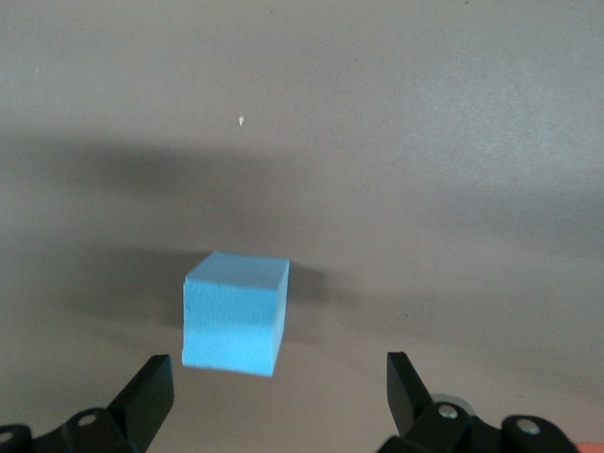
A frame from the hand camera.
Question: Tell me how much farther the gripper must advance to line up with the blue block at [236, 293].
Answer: about 0.047 m

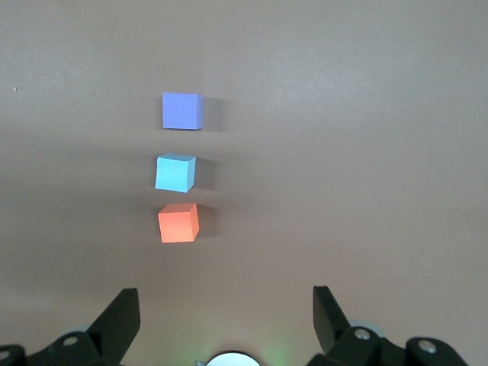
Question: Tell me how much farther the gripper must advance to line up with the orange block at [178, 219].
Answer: about 0.393 m

